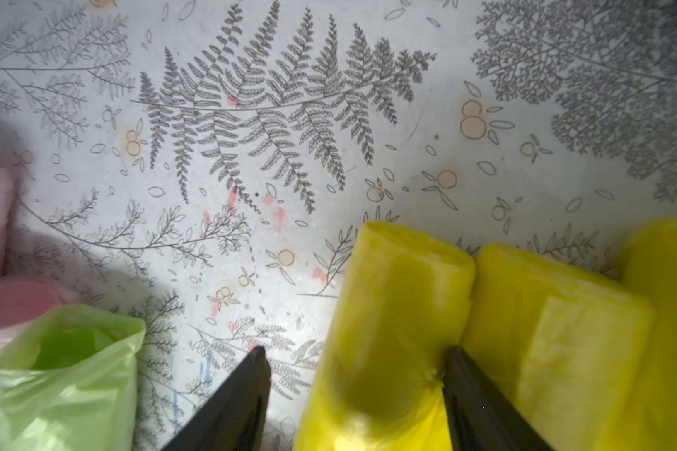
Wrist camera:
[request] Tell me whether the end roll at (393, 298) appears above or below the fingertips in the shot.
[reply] above
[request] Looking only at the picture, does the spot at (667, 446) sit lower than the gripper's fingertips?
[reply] yes
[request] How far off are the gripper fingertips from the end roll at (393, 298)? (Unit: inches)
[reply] 1.0in
